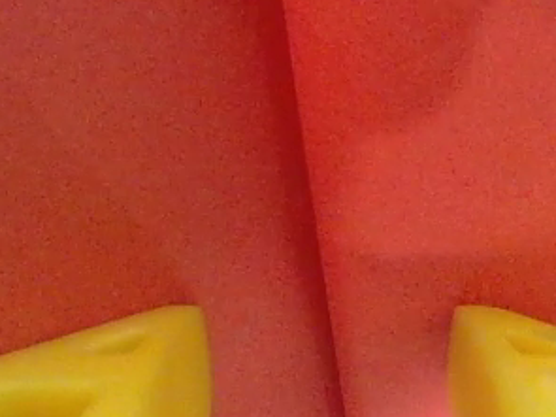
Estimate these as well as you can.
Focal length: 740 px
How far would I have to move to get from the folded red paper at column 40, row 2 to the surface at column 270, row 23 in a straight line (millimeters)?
~26 mm

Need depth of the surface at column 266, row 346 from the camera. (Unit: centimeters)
~9.8 cm

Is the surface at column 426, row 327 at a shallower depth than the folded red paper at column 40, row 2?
Nope

